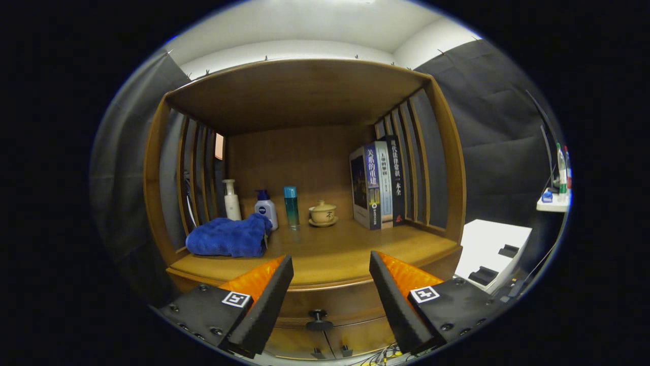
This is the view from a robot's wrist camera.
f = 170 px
For this image, is the camera closer to point [394, 286] or not, when compared with point [460, 170]? Answer yes or no. Answer: Yes.
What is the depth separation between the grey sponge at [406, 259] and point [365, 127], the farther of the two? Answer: I don't see the grey sponge anywhere in the frame.
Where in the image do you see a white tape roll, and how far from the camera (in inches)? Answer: I can't find the white tape roll in this picture.
Any blue-capped bottle in view? Answer yes or no. Answer: Yes.
distance camera the little lidded cup at [323, 212] Answer: 18.7 inches.
Distance of point [416, 229] from camera < 7 inches? Answer yes or no. Answer: No.
Where in the image can you see any drawer? Answer: [325, 305]
